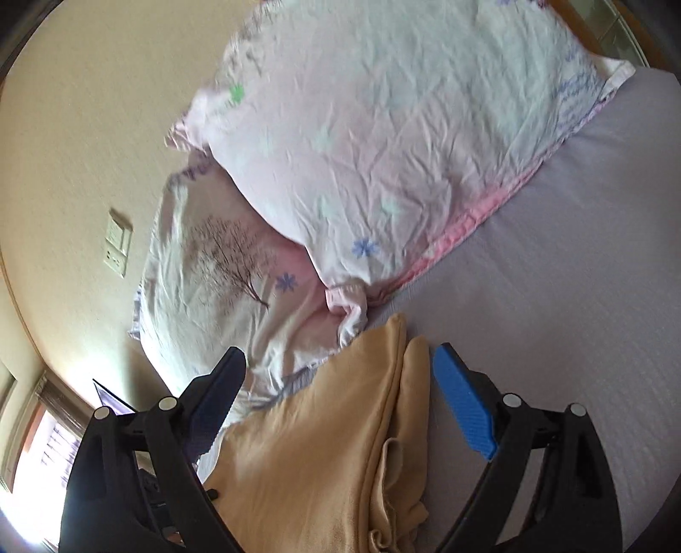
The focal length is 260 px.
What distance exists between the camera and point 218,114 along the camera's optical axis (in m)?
0.228

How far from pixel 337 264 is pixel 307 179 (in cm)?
9.3

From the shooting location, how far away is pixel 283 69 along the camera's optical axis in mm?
157

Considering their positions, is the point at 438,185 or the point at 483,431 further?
the point at 438,185

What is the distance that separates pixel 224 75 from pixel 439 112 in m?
0.224

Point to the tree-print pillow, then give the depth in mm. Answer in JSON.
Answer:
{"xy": [226, 272], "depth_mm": 318}

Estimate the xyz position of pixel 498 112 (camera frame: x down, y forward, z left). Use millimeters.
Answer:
(-130, 147, -126)

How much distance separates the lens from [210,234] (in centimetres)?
31.1

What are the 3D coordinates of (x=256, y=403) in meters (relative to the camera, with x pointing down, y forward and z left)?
(0.221, 0.399, 0.140)

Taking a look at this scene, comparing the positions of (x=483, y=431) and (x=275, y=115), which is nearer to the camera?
(x=483, y=431)

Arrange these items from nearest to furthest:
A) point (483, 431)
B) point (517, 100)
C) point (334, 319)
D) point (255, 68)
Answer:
point (483, 431)
point (517, 100)
point (255, 68)
point (334, 319)

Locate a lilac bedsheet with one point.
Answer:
(575, 255)

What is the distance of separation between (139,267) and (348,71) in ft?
2.155

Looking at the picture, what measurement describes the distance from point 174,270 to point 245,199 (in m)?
0.148

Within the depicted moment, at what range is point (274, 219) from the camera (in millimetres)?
268

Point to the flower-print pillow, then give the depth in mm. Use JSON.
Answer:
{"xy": [383, 141], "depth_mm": 175}

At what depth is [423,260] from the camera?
265mm

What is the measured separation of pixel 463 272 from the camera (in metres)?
0.217

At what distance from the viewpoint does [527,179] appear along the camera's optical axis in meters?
0.188

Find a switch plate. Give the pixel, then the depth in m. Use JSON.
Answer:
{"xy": [117, 243], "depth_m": 0.488}

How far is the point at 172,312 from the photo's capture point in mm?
347

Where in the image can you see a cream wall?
[94, 106]
